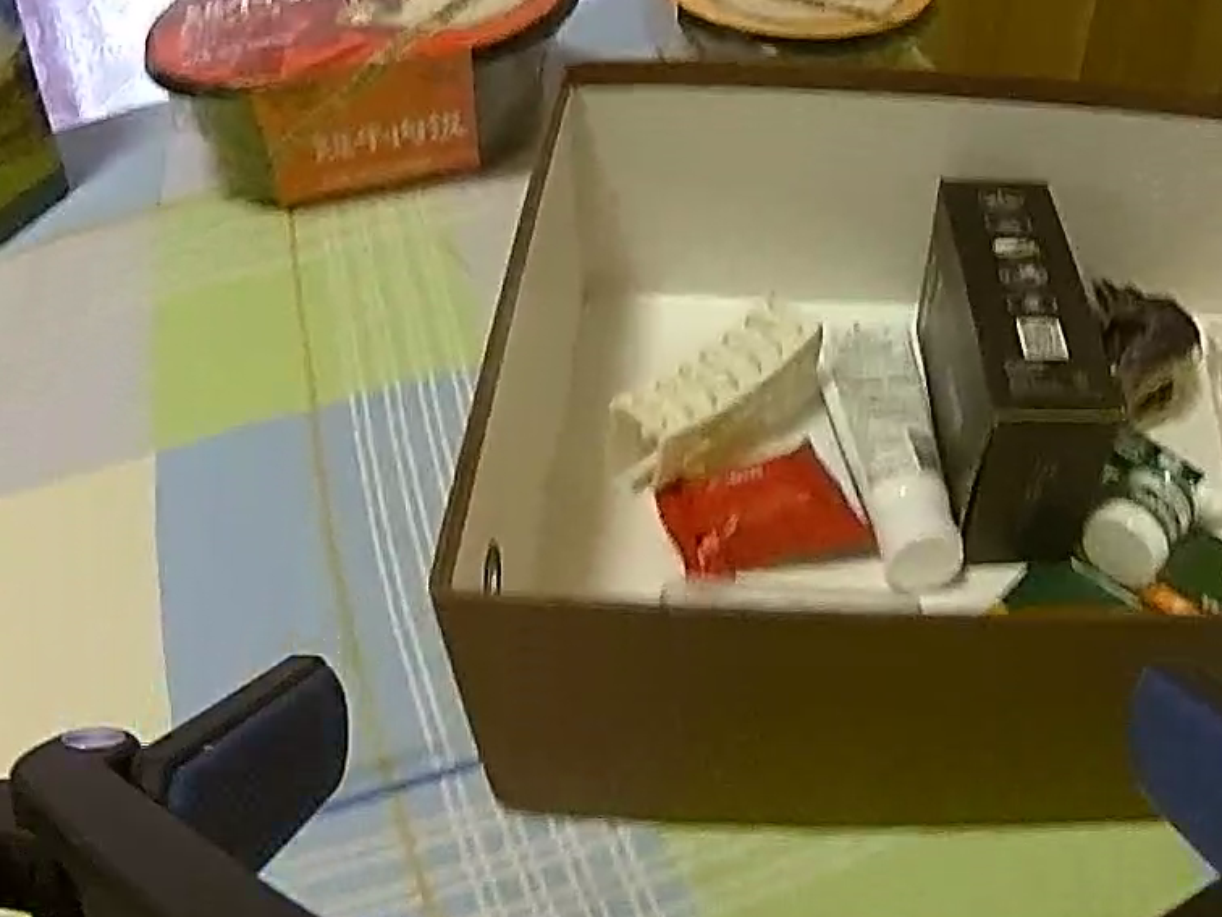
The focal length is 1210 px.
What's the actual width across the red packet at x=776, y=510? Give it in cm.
3.4 cm

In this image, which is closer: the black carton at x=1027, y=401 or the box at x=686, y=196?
the black carton

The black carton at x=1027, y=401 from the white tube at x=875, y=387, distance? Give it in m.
0.111 m

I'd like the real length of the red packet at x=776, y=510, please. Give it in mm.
60 mm

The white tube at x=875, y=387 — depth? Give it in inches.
18.5 in

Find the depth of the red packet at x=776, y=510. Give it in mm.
402 mm

